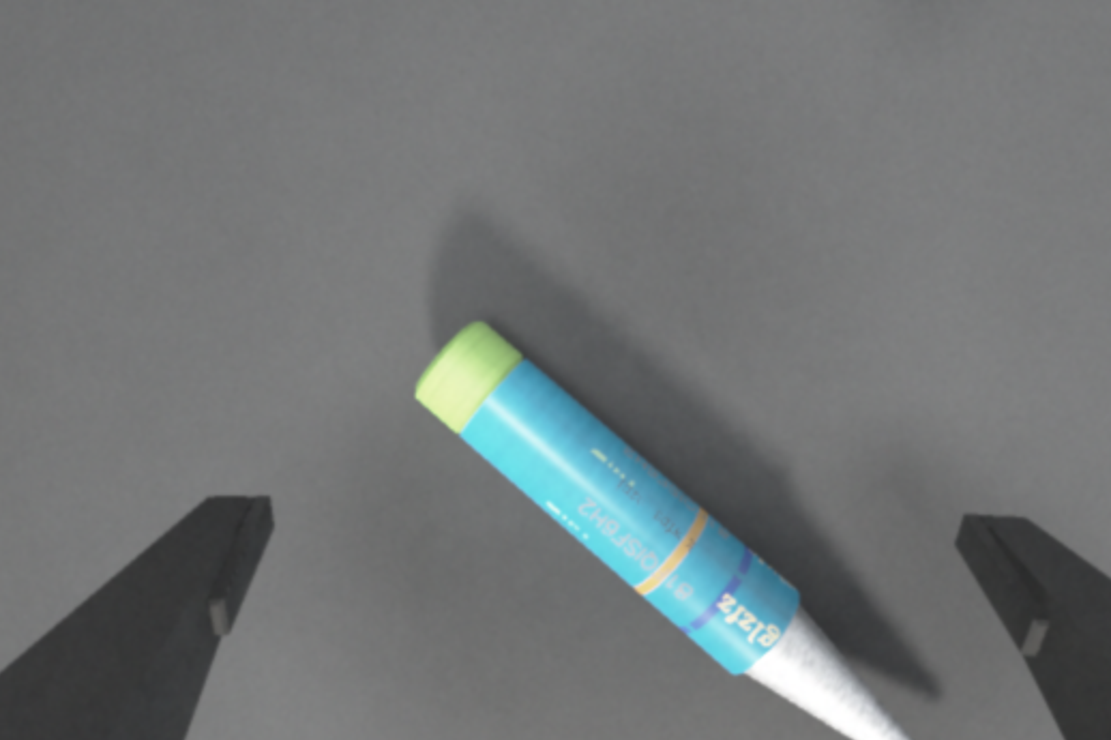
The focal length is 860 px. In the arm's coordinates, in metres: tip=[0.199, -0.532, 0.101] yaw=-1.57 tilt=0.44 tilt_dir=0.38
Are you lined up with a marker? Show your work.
Marker: at (655, 537)
Spot straight below the gripper: (641, 430)
Offset right in the image ~ 0.004 m
Offset up in the image ~ -0.014 m
Image right, in the arm's axes = (cos(yaw), sin(yaw)) = (cos(-1.57), sin(-1.57)) = (0.001, -1.000)
Image up, in the arm's axes = (-sin(yaw), cos(yaw)) = (1.000, 0.001)
Move = offset right * image right + offset up * image up = 0.004 * (0.001, -1.000) + (-0.014) * (1.000, 0.001) = (-0.014, -0.004) m
Goal = tip + move = (0.199, -0.532) + (-0.014, -0.004) = (0.185, -0.536) m
Distance to move = sqrt((-0.014)**2 + (-0.004)**2) = 0.015 m
Lined up (within 0.02 m)? 0.015 < 0.02, so yes
